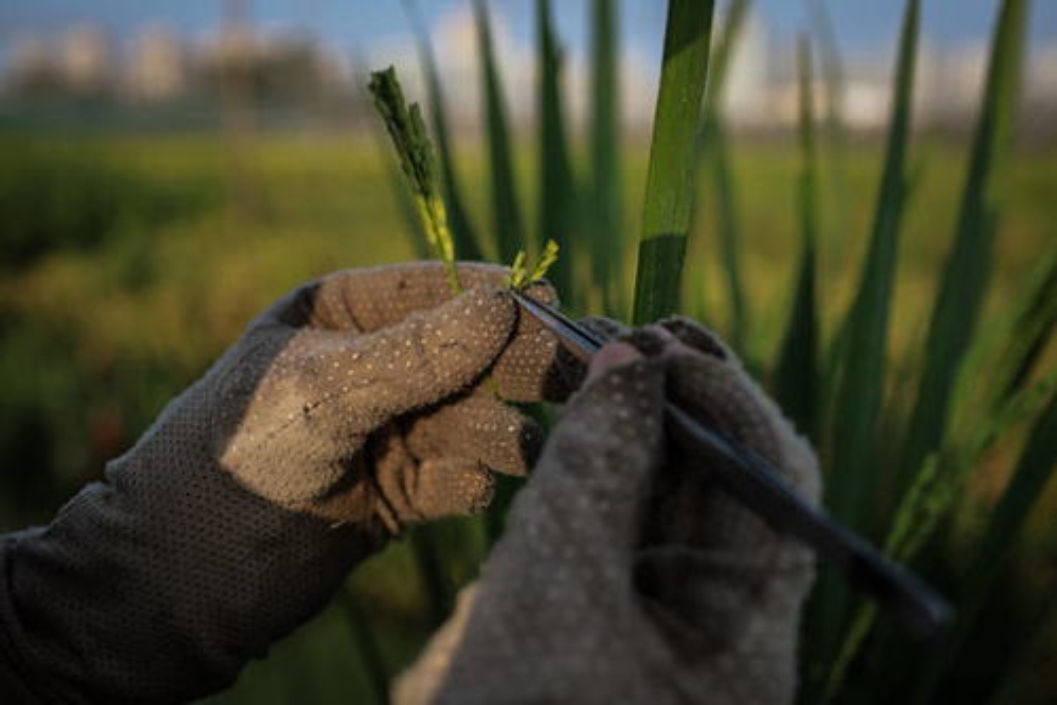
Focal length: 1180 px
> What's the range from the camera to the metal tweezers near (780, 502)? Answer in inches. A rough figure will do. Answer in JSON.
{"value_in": 12}
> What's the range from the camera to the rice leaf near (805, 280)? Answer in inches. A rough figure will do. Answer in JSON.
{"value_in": 23}
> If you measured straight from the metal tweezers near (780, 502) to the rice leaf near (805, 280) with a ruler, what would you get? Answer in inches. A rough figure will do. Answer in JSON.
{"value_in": 11}
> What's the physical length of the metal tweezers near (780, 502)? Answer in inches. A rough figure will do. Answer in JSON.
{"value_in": 6}
